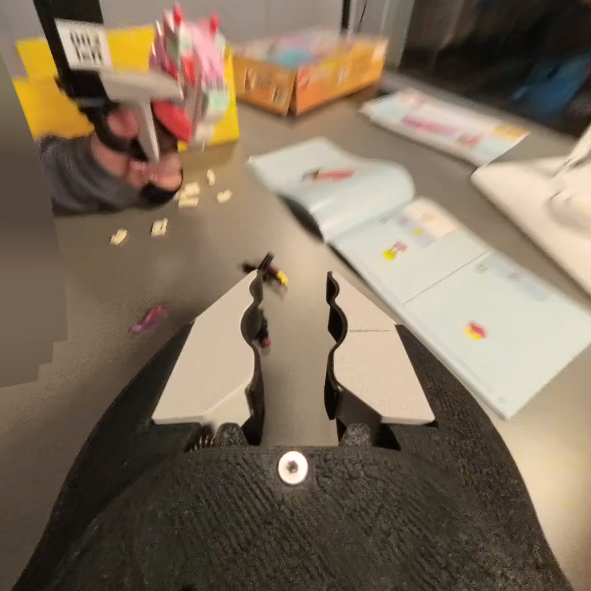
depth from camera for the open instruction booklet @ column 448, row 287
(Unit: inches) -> 8.5 inches
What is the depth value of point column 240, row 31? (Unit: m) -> 2.272 meters
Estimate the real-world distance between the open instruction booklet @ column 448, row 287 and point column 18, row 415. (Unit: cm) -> 33.5 centimeters
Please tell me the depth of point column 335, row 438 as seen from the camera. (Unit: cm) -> 15.4 centimeters
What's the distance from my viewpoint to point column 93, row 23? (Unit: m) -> 0.217 meters
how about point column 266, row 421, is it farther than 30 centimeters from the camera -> no
